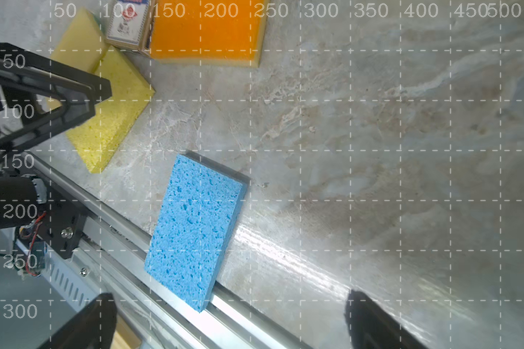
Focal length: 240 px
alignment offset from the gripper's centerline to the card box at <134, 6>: left: 10.0 centimeters; up: 11.3 centimeters
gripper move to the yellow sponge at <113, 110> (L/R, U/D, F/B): left: 12.9 centimeters; up: 1.6 centimeters; forward: 21.2 centimeters
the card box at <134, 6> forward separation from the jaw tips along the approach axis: 24.7 centimeters
